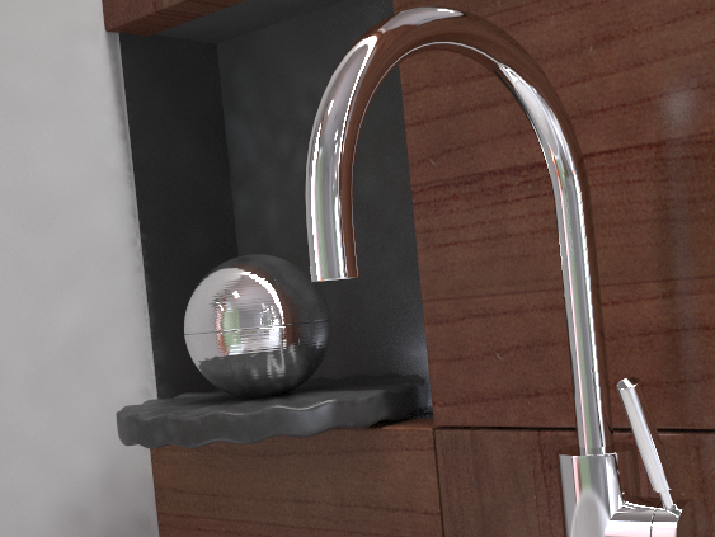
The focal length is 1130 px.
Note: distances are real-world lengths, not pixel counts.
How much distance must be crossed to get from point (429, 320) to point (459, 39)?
0.80ft

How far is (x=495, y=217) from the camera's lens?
0.67 m

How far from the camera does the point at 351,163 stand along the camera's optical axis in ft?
1.47

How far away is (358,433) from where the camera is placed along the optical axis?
76cm

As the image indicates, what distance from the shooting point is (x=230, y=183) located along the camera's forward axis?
1024mm

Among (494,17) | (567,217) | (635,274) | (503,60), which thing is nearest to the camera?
(503,60)

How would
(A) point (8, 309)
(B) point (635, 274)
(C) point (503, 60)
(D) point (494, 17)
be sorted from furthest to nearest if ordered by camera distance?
(A) point (8, 309) → (D) point (494, 17) → (B) point (635, 274) → (C) point (503, 60)

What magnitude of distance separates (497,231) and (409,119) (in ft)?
0.32

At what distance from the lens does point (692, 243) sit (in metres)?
0.57

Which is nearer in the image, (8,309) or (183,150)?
(8,309)

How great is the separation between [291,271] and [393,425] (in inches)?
5.2

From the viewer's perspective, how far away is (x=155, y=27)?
0.94 metres

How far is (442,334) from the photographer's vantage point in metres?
0.70

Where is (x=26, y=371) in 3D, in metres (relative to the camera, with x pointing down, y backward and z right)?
(0.08, -0.87, -0.25)

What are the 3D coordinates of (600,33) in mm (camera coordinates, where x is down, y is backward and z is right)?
(-127, -609, 132)

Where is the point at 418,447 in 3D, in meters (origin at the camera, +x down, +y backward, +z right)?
(0.12, -0.72, 0.04)

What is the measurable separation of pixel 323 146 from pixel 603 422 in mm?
218

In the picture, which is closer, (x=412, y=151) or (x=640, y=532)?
(x=640, y=532)

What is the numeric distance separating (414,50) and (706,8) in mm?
176

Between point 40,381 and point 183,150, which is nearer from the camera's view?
point 40,381

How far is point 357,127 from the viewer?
453 millimetres

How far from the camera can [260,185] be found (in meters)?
1.00

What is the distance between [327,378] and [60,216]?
0.24 meters
